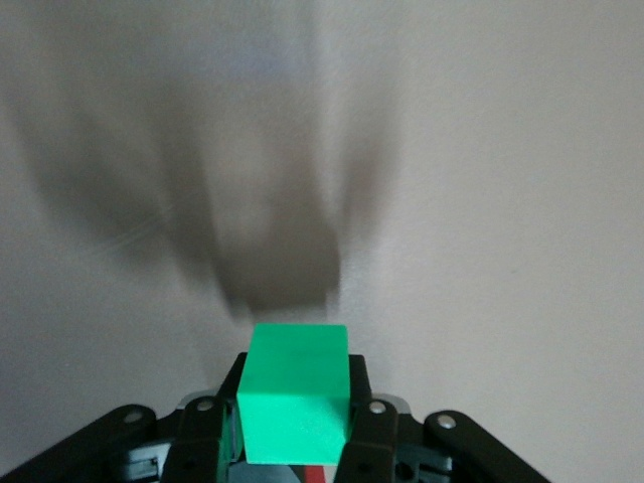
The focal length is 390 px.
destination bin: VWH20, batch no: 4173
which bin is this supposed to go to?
it's supposed to go to bin VWH20.
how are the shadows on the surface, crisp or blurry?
soft and blurry
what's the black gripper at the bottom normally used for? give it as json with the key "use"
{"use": "grabbing and holding objects"}
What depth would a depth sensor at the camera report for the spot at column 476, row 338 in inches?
About 8.0 in from the camera.
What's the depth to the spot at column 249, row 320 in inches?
Looks like 7.3 in.
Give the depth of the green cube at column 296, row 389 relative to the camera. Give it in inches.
I'd say 4.7 in.
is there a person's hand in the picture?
no, there isn't
